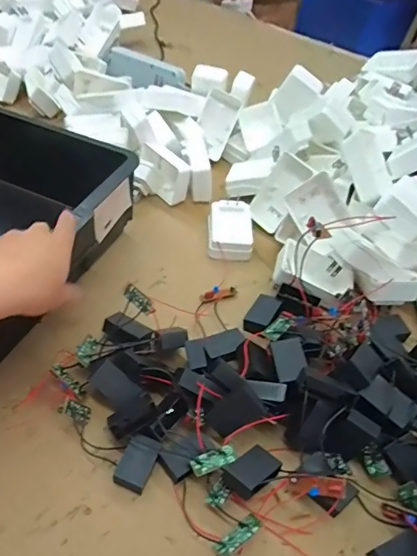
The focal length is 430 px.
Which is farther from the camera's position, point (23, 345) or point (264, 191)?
point (264, 191)

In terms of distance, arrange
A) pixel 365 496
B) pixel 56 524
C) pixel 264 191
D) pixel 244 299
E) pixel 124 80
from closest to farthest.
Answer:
1. pixel 56 524
2. pixel 365 496
3. pixel 244 299
4. pixel 264 191
5. pixel 124 80

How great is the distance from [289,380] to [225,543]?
0.540 feet

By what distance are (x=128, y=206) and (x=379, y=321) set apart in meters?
0.33

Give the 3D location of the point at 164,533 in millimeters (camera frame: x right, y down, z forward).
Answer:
(-35, 214, 329)

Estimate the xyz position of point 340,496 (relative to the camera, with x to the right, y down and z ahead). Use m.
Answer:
(0.108, 0.181, 0.349)

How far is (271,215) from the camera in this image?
669 millimetres

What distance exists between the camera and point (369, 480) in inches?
15.49

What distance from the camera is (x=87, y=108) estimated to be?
0.73m

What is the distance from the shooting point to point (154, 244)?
1.948ft

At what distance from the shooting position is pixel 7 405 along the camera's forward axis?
393mm

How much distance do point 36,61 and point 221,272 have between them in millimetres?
593

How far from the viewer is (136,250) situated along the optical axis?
0.58m

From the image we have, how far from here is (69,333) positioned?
0.47 m

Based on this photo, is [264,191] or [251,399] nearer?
[251,399]

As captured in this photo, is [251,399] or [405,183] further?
[405,183]

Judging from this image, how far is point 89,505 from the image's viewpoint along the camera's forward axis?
33.5cm

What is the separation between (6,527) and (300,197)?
49.8 centimetres

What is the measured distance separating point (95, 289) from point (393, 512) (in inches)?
15.04

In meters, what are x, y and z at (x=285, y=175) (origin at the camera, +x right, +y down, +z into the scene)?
(0.100, -0.131, 0.666)

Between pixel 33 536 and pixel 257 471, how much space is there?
19.7 centimetres

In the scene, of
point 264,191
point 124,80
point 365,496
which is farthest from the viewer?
point 124,80

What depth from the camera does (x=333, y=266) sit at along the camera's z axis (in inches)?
21.73
